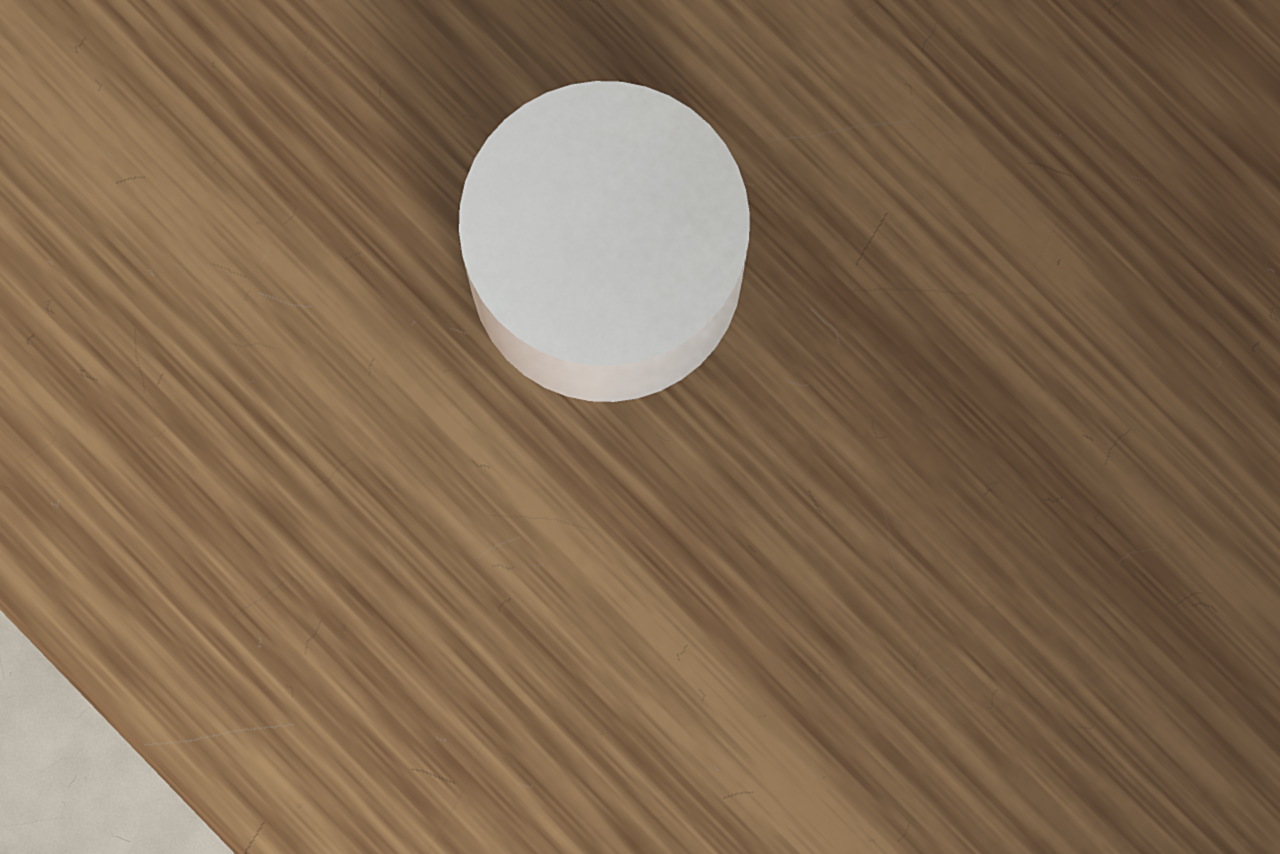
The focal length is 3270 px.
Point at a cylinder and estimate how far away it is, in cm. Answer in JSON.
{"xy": [605, 239], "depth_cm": 61.0}
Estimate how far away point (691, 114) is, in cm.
61.3
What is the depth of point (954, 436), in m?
0.647
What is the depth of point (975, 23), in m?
0.660
